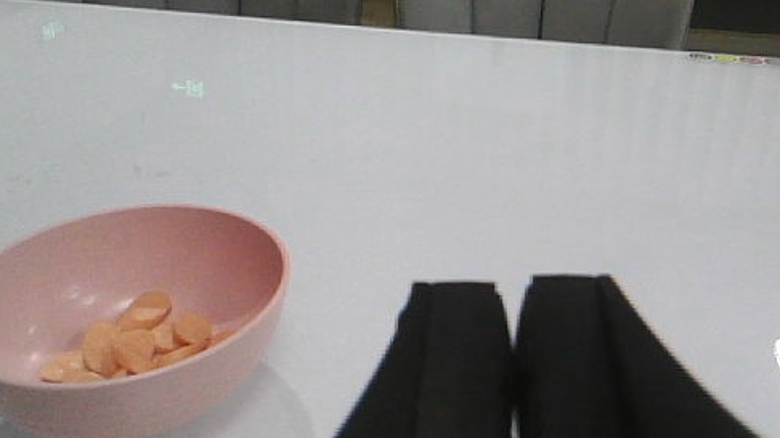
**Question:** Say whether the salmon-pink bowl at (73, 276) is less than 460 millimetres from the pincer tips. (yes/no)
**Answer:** yes

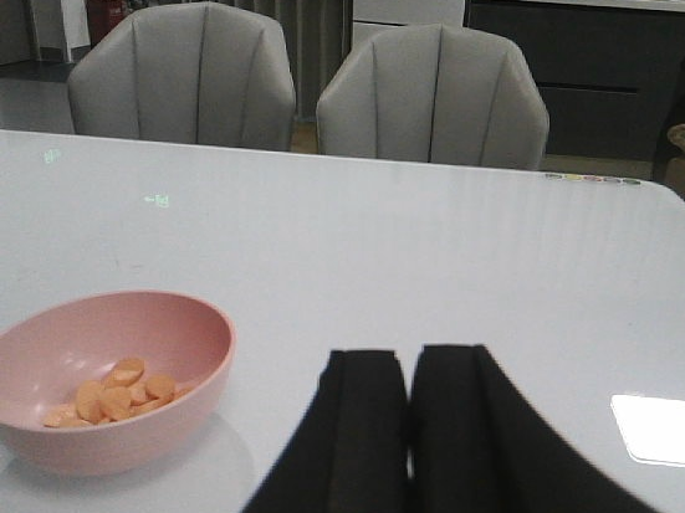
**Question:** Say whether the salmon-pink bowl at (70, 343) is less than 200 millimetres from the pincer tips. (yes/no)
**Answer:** no

